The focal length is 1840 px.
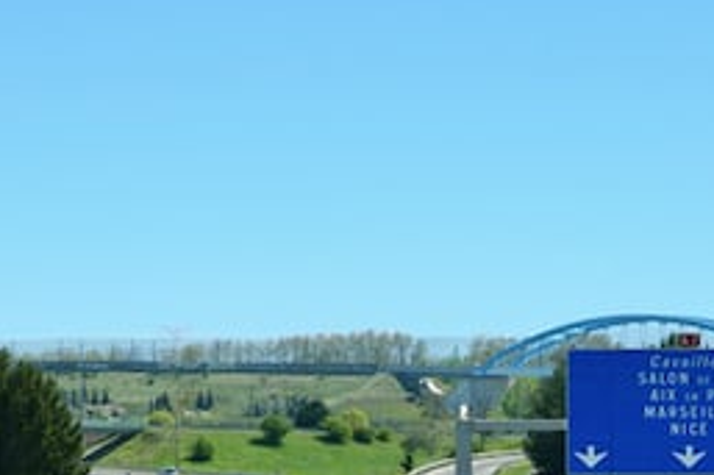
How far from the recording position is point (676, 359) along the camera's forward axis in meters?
53.8

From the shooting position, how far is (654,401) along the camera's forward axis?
176 ft

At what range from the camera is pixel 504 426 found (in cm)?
5768

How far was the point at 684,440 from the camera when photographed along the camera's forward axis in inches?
2111

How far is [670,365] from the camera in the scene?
5382 cm

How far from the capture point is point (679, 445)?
53.6 metres
